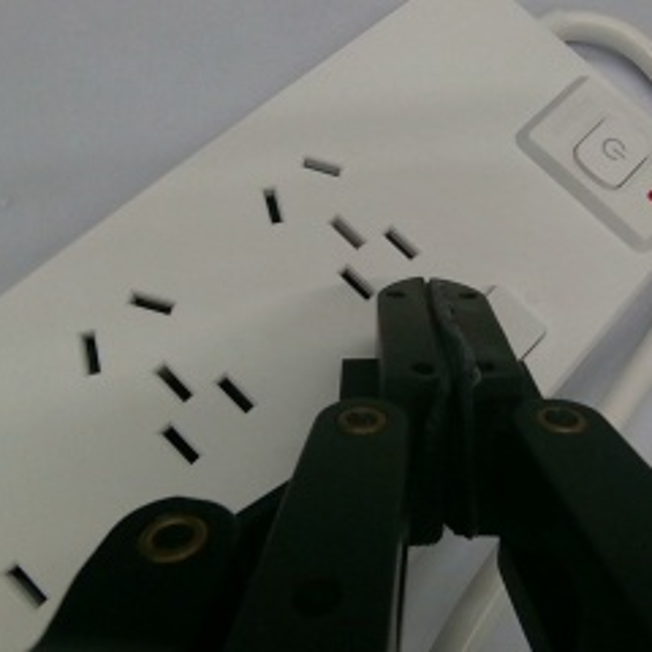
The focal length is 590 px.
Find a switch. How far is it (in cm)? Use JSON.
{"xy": [612, 153], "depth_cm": 13.1}
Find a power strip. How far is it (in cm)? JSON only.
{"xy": [452, 158], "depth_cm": 12.8}
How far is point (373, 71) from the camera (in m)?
0.133
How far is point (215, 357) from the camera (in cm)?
10.8
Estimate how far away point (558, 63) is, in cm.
14.0
